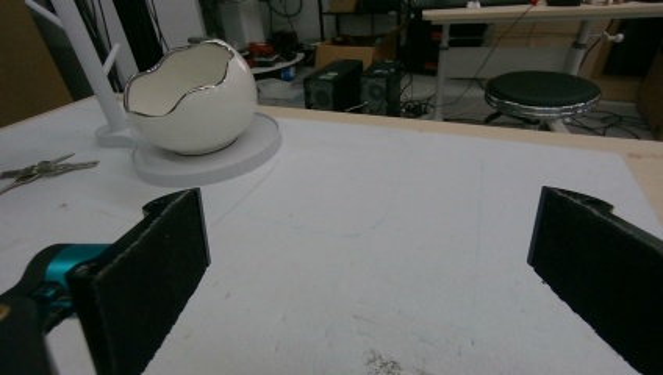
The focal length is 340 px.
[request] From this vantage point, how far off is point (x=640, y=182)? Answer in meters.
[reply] 0.322
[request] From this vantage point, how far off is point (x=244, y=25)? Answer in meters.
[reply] 2.847
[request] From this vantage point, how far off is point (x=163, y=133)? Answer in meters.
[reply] 0.319
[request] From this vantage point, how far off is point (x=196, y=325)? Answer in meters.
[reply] 0.204
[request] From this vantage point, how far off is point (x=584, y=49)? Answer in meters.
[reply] 1.507
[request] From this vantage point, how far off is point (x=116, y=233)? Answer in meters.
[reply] 0.282
